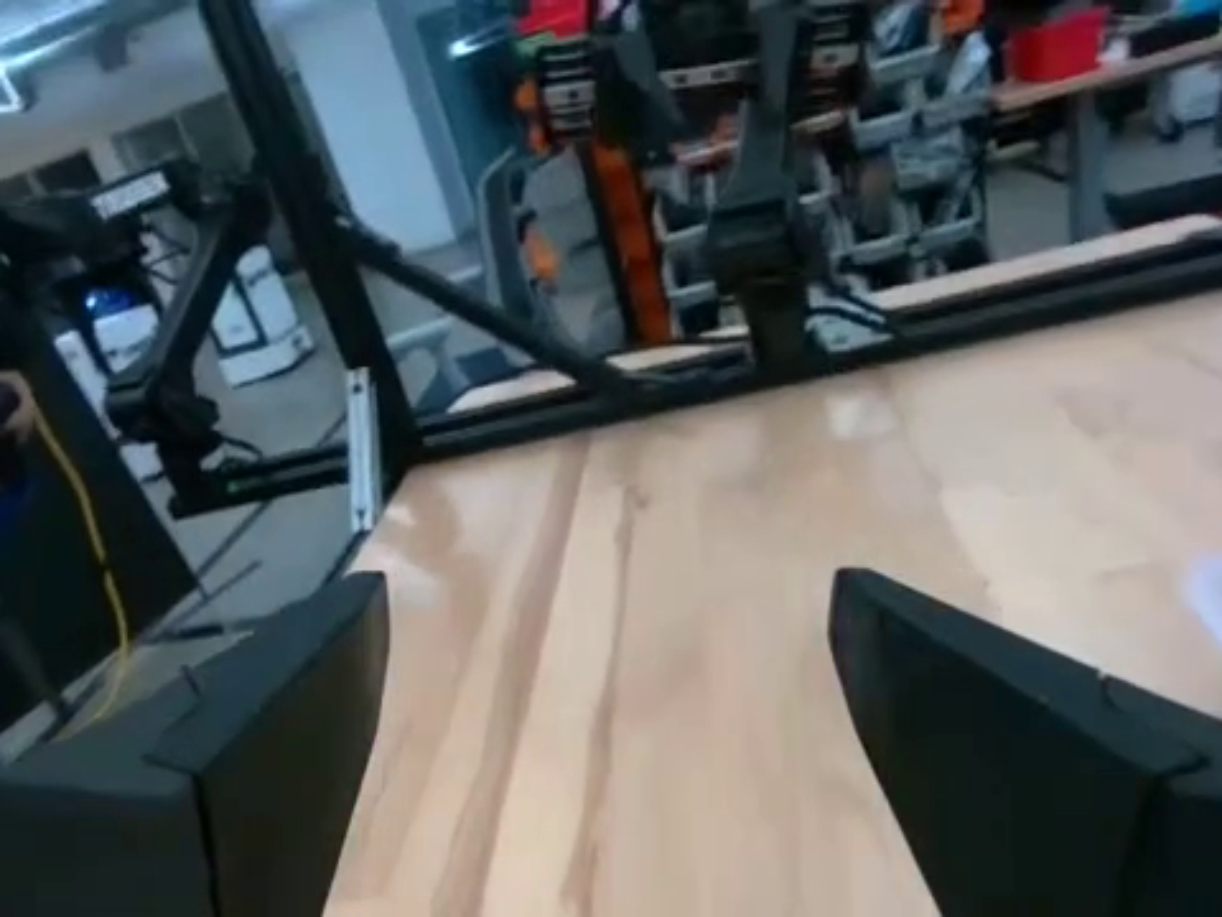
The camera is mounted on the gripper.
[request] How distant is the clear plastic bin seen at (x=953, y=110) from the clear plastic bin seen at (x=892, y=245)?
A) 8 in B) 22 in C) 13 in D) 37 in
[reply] C)
